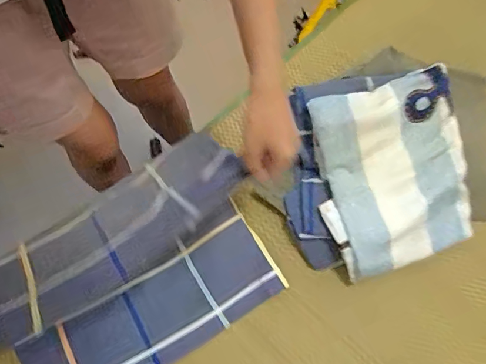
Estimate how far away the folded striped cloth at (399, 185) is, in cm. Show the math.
Opposite edges: (371, 89), (415, 263)
Physical size ~ 26.3 cm
Size in pixels = sqrt((415 - 371)**2 + (263 - 89)**2) = 179 px
Focal length ~ 430 px
Depth = focal length * physical size / size in pixels = 430 * 26.3 / 179 = 63.2 cm
